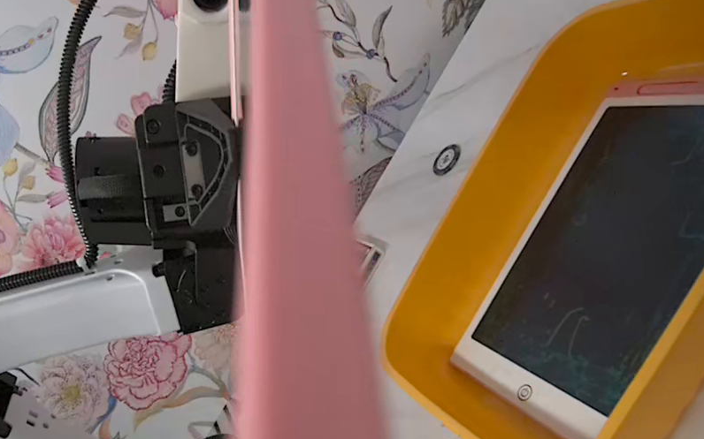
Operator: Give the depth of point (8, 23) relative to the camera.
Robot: ~27.3in.
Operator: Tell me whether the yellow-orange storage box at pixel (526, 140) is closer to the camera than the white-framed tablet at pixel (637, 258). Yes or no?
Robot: No.
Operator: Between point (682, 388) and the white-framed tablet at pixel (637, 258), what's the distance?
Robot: ~4.6in.
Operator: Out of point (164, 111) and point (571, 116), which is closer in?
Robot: Point (164, 111).
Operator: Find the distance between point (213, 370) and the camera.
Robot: ~35.4in.
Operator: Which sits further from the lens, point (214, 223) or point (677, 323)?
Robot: Point (677, 323).
